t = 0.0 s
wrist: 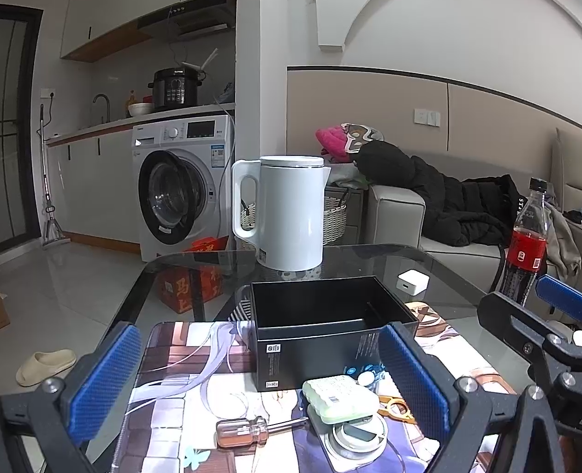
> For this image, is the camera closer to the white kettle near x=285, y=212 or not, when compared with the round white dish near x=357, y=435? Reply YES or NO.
NO.
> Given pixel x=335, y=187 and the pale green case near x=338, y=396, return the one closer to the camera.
The pale green case near x=338, y=396.
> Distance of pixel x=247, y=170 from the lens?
543 millimetres.
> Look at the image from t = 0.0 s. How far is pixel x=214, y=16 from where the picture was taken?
1408 millimetres.
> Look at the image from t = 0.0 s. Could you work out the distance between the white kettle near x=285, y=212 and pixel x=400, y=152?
897 millimetres.
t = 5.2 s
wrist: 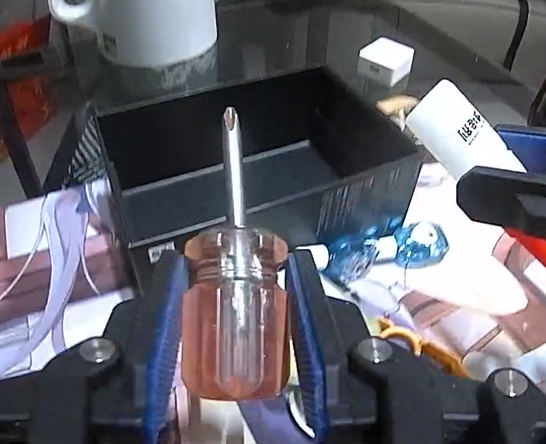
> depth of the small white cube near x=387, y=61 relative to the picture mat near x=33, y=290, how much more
183 millimetres.
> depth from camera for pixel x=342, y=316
96 millimetres.
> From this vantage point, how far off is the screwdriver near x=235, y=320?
106 millimetres.
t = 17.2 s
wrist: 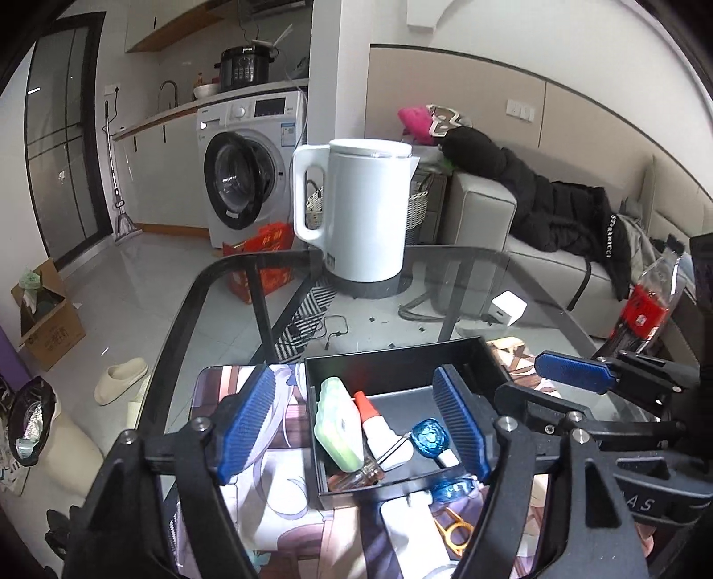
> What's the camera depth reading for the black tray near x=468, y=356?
265 millimetres.
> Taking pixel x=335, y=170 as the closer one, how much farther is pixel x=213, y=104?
582 millimetres.
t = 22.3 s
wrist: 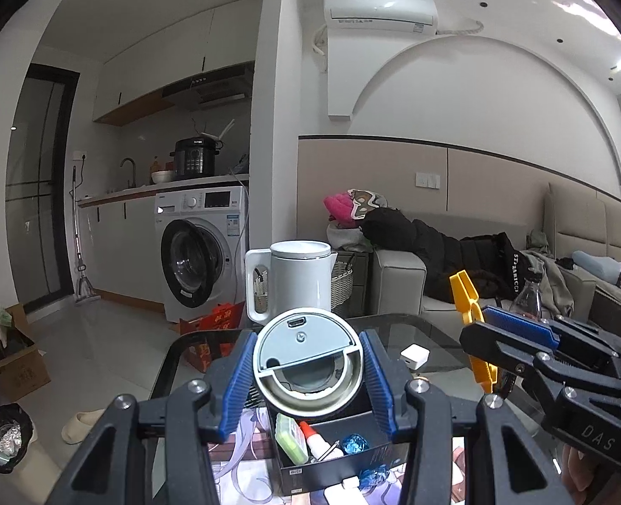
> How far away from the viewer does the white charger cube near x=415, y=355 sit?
473 millimetres.
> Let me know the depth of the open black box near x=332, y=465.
201 millimetres.
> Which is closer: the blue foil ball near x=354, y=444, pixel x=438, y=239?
The blue foil ball near x=354, y=444.
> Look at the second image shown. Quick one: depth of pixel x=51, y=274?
271 millimetres.
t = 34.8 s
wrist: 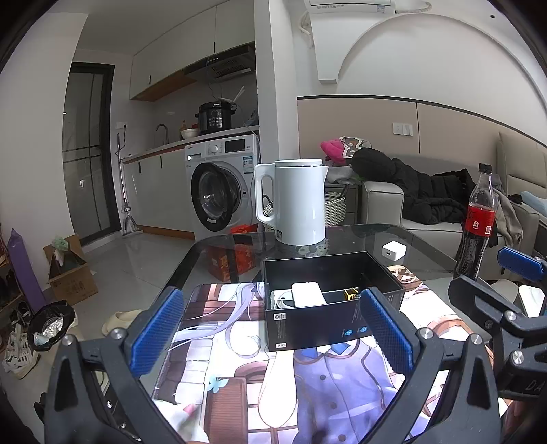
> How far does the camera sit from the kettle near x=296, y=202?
526 millimetres.
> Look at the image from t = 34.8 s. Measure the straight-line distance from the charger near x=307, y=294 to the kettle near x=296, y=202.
294 millimetres.
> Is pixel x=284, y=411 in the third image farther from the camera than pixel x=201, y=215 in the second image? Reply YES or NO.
NO.
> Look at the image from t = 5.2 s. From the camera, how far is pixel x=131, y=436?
68 millimetres.
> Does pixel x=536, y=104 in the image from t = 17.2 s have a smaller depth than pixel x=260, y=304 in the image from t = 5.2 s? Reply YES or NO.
NO.
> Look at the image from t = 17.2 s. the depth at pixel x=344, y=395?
223 millimetres.
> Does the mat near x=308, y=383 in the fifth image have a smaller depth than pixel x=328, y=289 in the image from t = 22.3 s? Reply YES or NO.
YES.
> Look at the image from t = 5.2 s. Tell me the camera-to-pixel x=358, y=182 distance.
243 millimetres.
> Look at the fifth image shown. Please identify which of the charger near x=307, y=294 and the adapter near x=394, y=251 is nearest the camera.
The charger.
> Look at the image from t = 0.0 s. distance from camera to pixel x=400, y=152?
1194 millimetres.
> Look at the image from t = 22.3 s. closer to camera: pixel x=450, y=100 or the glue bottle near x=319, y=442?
The glue bottle near x=319, y=442.
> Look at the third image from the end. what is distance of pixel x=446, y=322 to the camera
383 millimetres.
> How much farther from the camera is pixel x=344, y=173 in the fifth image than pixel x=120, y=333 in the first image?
1213 millimetres.
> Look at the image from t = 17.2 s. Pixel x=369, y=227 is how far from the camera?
411 millimetres.
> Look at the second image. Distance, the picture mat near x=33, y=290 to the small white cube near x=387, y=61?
392 millimetres.
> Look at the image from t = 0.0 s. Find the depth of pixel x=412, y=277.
500 millimetres.
